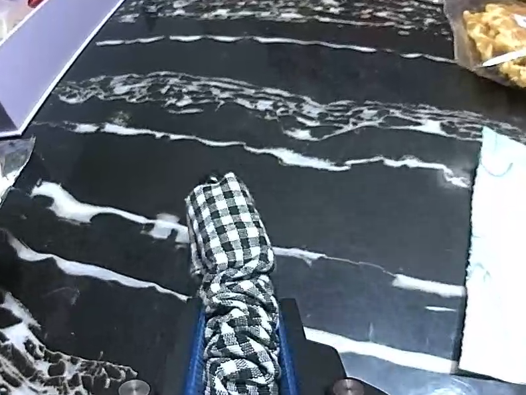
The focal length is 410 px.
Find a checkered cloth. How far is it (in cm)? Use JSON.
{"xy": [232, 257], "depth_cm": 11.8}
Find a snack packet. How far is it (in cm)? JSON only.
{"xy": [505, 40], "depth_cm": 18.1}
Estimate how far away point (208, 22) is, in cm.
28.9
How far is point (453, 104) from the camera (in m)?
0.193
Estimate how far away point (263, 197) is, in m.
0.176
